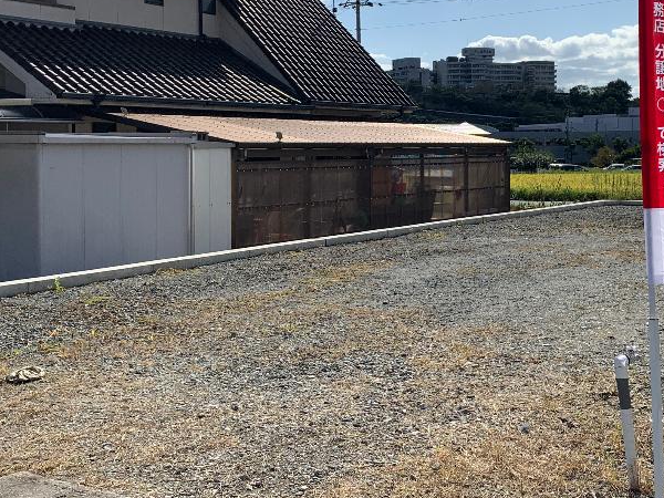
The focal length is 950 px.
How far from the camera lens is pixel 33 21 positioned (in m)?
18.5

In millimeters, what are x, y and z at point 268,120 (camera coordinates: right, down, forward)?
(-1341, -2738, 20189)

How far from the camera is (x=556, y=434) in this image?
6373mm

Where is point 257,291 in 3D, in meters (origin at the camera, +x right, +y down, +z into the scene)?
(-0.96, 0.54, 12.65)

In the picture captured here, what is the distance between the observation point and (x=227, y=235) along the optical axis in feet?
55.0

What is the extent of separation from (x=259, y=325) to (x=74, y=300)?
2864 mm

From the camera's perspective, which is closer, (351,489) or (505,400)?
(351,489)

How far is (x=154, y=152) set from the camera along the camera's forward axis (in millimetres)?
15315

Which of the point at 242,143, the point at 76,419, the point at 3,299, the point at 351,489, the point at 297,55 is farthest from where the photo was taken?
the point at 297,55

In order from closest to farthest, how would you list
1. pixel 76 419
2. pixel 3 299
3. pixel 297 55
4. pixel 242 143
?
pixel 76 419 → pixel 3 299 → pixel 242 143 → pixel 297 55

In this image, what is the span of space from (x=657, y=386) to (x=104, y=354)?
584 cm

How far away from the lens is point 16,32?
17797 millimetres

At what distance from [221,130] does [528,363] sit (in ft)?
32.7

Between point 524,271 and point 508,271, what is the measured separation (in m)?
0.24

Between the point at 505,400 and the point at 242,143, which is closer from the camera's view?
the point at 505,400

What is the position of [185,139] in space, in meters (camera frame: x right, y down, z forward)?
(-2.39, -1.80, 15.73)

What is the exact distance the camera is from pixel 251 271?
14461mm

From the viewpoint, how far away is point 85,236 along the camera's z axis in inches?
567

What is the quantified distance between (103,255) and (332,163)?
598 cm

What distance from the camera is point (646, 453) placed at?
234 inches

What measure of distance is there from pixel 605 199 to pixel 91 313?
22.1m

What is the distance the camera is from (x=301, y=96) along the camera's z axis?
22212mm

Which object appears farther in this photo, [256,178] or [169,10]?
[169,10]
